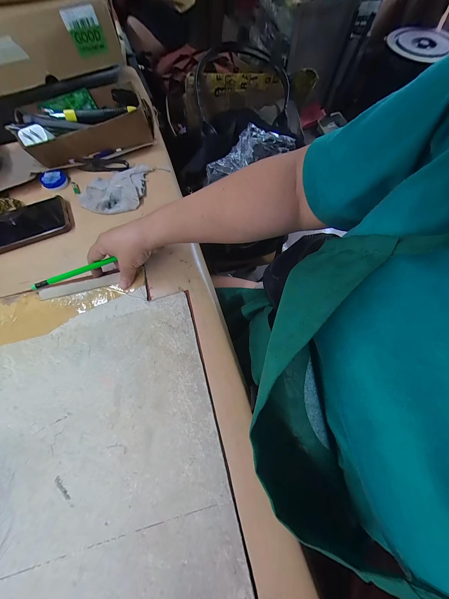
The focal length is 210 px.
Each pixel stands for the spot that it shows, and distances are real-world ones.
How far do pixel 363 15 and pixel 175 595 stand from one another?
2.475 meters

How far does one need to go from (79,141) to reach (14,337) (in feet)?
1.151

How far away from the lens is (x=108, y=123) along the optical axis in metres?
0.376

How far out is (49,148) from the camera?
0.378 m

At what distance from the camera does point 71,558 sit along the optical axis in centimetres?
21.4

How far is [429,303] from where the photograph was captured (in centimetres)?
11.8

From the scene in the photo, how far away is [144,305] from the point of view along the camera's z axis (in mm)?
313

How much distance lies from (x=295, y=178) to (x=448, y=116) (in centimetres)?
12.0

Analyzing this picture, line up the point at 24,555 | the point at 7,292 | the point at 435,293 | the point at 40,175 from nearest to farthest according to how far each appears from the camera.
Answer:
the point at 435,293
the point at 24,555
the point at 7,292
the point at 40,175

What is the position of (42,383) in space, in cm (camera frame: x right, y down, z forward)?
(-23.3, 10.7, 27.4)

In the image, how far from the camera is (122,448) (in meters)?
0.249

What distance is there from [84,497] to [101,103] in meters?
0.619

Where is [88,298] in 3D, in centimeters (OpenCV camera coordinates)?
(-20.2, -0.2, 31.9)

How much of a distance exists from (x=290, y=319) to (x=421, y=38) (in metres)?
2.337

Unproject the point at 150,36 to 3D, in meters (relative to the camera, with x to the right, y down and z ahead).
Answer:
(-0.343, -1.212, 0.990)

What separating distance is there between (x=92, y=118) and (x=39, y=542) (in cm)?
60.4

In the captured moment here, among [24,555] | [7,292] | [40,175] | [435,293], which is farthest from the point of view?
[40,175]

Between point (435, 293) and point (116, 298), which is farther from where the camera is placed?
point (116, 298)

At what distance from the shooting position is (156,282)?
0.326 meters

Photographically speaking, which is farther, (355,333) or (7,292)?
(7,292)

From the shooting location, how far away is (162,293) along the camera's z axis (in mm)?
320

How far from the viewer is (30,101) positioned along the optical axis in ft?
1.243

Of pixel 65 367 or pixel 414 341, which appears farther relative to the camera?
pixel 65 367
